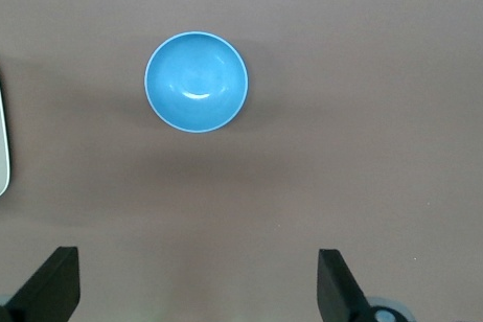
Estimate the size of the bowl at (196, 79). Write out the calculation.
True size ≈ 13.6 cm
Opposite edges: (144, 82), (247, 82)
Apparent size = 247 − 144 = 103 px
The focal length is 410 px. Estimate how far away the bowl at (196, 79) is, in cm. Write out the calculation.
Depth = focal length × true size ÷ apparent size = 410 × 13.6 ÷ 103 = 54.1 cm
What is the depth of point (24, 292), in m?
0.118
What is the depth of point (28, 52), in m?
0.576
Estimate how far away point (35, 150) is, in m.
0.611
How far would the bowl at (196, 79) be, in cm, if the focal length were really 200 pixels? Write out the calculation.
Depth = focal length × true size ÷ apparent size = 200 × 13.6 ÷ 103 = 26.4 cm
